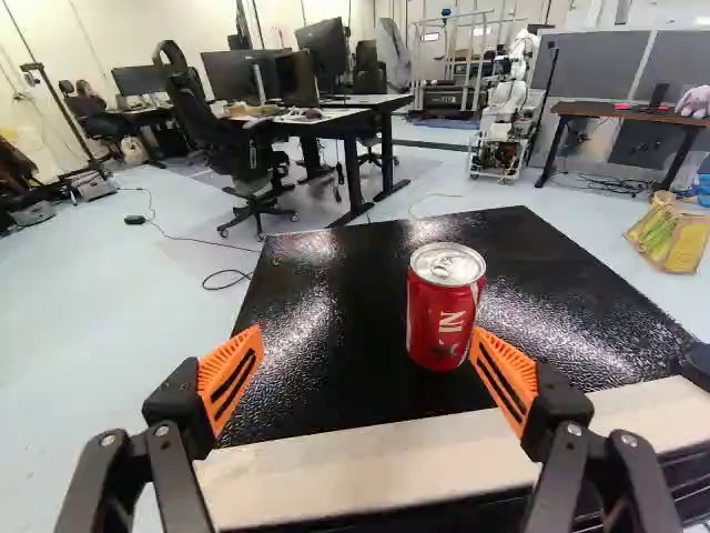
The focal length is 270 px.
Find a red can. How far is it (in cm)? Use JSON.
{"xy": [445, 304], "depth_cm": 19.2}
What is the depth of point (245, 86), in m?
2.23
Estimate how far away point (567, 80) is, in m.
2.36
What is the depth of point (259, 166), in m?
1.82
